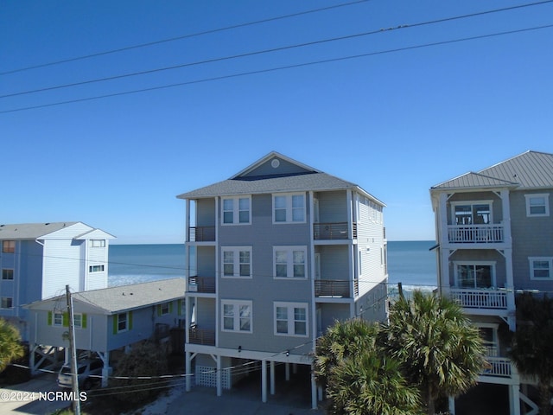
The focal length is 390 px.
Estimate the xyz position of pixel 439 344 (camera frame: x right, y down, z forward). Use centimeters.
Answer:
(498, 419, 1188)

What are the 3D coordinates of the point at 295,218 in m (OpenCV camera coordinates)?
(1.01, 0.56, 20.25)

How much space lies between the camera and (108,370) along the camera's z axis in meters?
22.7

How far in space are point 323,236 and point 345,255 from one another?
1.52 m

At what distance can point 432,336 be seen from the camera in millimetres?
11922

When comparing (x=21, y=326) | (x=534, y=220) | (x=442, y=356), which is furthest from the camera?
(x=21, y=326)

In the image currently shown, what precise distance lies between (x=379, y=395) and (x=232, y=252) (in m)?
12.0

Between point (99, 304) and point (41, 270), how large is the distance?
942 cm

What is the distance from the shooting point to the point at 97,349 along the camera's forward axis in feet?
76.2

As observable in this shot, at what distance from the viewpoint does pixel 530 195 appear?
17.8 m

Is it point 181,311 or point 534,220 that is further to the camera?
point 181,311

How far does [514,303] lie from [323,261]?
28.8 feet

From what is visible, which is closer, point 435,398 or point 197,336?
point 435,398

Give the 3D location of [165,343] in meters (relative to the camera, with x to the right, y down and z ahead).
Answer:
(-7.28, 8.92, 25.48)

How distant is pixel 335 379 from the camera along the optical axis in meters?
12.0

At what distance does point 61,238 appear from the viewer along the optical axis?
31.5 meters

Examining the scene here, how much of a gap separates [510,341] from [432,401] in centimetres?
572

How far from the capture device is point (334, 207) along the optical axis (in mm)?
20594

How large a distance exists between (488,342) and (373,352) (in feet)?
21.7

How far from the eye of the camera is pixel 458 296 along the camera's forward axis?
17.6m

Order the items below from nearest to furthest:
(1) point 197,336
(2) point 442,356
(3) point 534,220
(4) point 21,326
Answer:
(2) point 442,356, (3) point 534,220, (1) point 197,336, (4) point 21,326

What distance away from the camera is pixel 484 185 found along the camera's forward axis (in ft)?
56.4

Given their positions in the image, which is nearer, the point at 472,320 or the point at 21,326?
the point at 472,320
